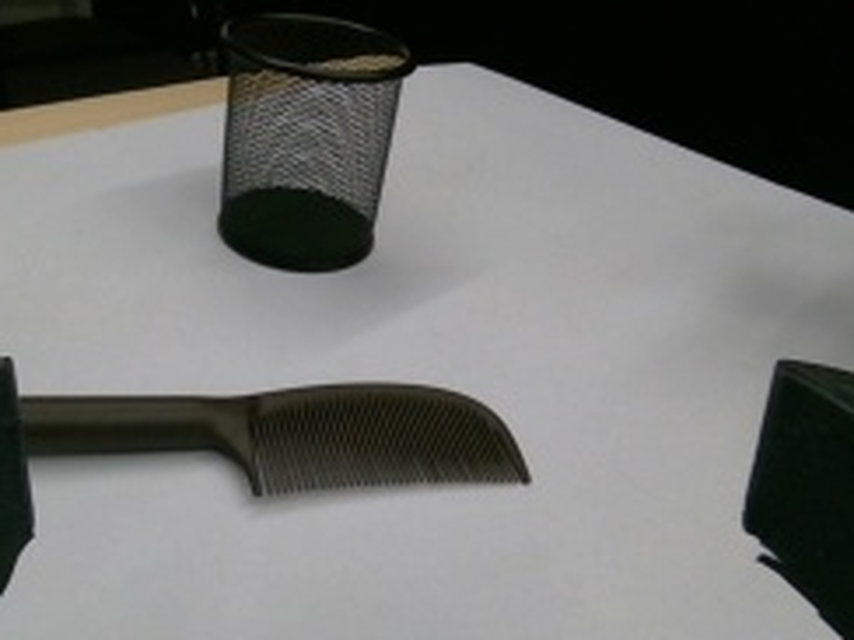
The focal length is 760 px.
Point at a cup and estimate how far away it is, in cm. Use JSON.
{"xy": [337, 127], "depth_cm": 33.3}
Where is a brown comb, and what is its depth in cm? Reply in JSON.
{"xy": [320, 435], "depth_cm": 27.8}
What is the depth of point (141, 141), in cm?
47.3
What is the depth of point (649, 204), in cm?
51.3
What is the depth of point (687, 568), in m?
0.264
